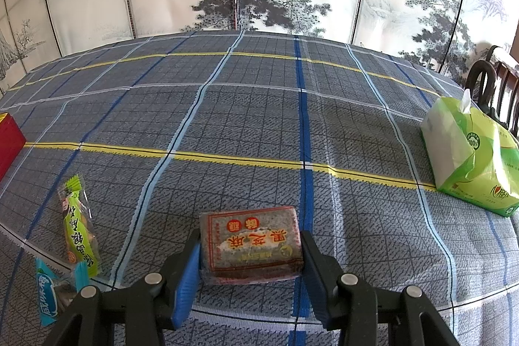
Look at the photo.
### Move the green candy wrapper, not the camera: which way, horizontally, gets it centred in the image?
right

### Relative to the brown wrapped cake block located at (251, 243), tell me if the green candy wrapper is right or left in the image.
left

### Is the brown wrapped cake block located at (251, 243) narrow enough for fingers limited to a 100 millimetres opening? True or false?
true

